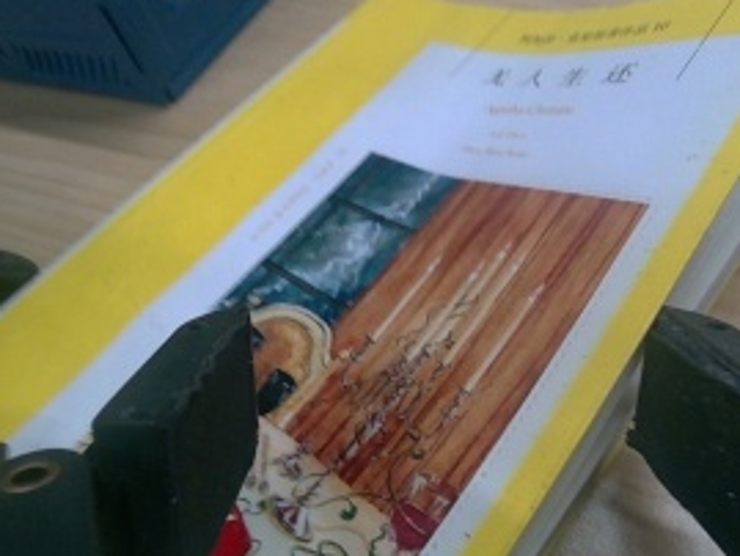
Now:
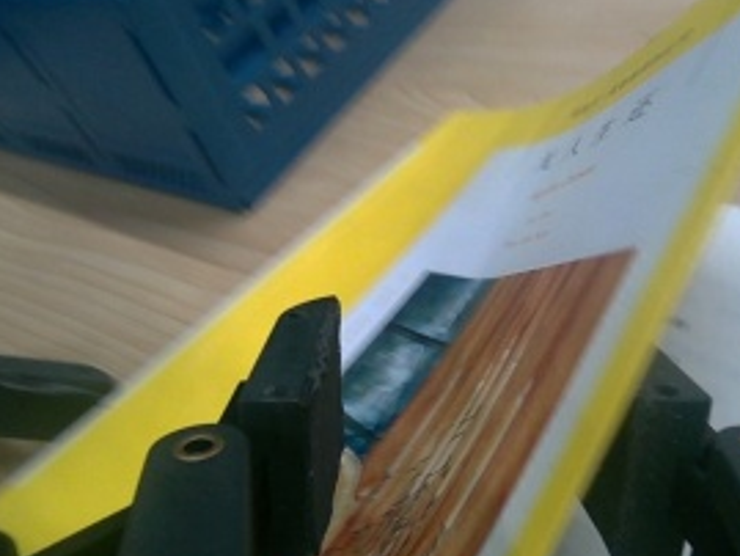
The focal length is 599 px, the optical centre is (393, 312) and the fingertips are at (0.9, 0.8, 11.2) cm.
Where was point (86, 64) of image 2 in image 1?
out of view
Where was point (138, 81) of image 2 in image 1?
out of view
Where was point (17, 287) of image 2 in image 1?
out of view
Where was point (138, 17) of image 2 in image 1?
out of view
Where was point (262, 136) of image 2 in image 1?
[180, 19]
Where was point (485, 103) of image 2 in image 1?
out of view
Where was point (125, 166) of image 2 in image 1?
[29, 59]
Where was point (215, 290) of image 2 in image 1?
[137, 178]
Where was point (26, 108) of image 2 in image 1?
out of view
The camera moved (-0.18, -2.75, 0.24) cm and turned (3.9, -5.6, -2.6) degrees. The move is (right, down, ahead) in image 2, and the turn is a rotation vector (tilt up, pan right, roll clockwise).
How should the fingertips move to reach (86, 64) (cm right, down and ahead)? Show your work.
In image 1: out of view, so can't triangulate
Depth ≈ 21.1 cm
Right of the camera = (x - centre x) * depth / focal length = (86 - 393) * 21.1 / 599 = -10.8 cm
Down from the camera = (y - centre y) * depth / focal length = (64 - 312) * 21.1 / 599 = -8.7 cm
From the fingertips = (right, down, depth) - fingertips = (-10.8, -8.7, 21.1) - (0.9, 0.8, 11.2) = (-11.7, -9.5, 9.9) cm
Between the fingers? no
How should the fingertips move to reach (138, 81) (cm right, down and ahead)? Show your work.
In image 1: out of view, so can't triangulate
Depth ≈ 20.0 cm
Right of the camera = (x - centre x) * depth / focal length = (138 - 393) * 20.0 / 599 = -8.5 cm
Down from the camera = (y - centre y) * depth / focal length = (81 - 312) * 20.0 / 599 = -7.7 cm
From the fingertips = (right, down, depth) - fingertips = (-8.5, -7.7, 20.0) - (0.9, 0.8, 11.2) = (-9.4, -8.5, 8.8) cm
Between the fingers? no
